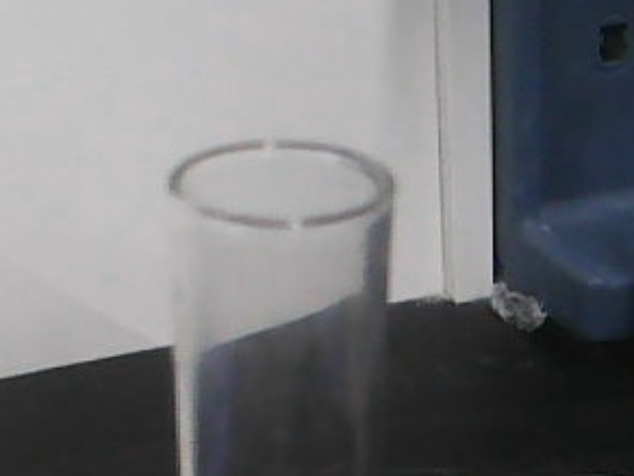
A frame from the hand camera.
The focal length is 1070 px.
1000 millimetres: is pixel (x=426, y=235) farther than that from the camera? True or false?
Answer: false
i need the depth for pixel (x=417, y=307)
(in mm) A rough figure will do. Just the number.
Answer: 620
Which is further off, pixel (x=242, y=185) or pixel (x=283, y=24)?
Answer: pixel (x=283, y=24)
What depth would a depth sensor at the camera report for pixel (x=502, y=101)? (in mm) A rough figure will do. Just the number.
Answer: 580
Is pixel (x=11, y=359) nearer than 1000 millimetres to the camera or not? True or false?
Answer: true
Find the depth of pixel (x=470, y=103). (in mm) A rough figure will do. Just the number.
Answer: 586
